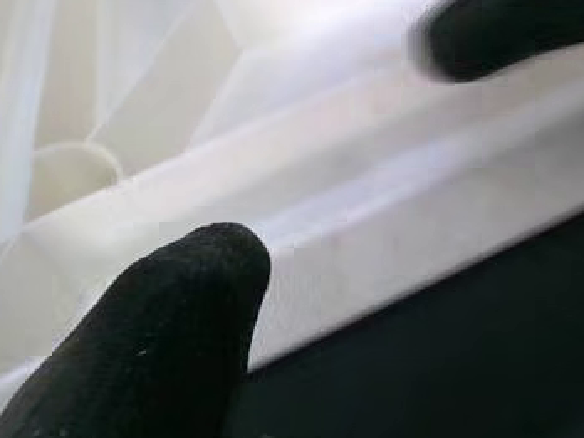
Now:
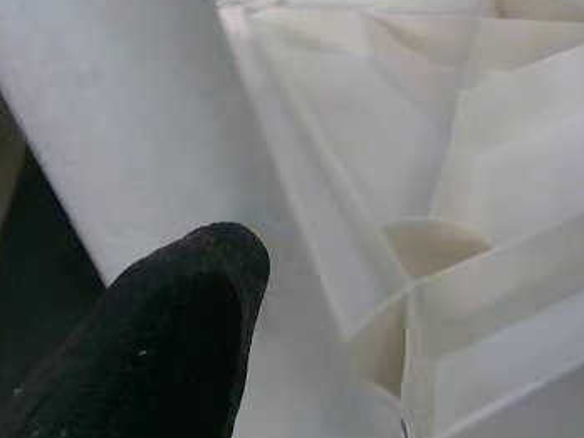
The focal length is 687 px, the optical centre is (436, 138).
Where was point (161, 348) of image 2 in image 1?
on the gripper
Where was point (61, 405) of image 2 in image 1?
on the gripper
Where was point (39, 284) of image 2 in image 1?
out of view
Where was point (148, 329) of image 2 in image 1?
on the gripper
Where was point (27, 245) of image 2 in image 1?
out of view
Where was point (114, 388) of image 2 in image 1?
on the gripper
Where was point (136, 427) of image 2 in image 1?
on the gripper
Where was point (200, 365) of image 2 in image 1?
on the gripper
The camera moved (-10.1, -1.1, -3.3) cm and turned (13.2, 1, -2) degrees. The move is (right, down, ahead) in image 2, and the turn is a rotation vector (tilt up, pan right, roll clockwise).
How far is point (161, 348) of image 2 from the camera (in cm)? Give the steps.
Same point in image 1: it moves with the camera, so can't triangulate
Depth: about 7.0 cm
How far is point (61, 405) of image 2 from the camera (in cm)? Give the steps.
Same point in image 1: it moves with the camera, so can't triangulate
Depth: about 6.0 cm
